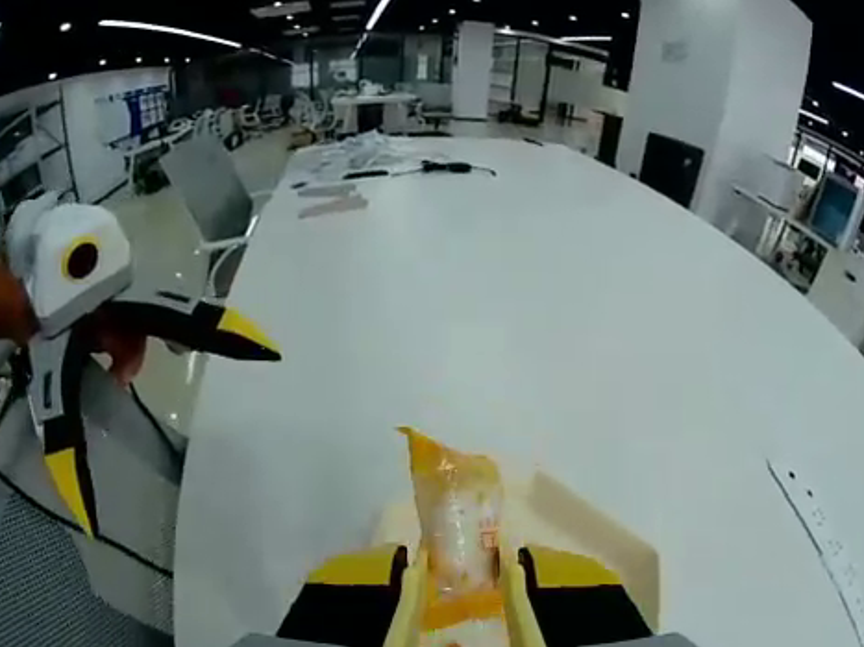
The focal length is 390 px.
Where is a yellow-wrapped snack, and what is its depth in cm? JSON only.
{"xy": [457, 487], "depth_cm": 12.5}
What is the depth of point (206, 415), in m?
0.331
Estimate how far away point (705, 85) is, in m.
1.690
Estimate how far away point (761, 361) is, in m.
0.469
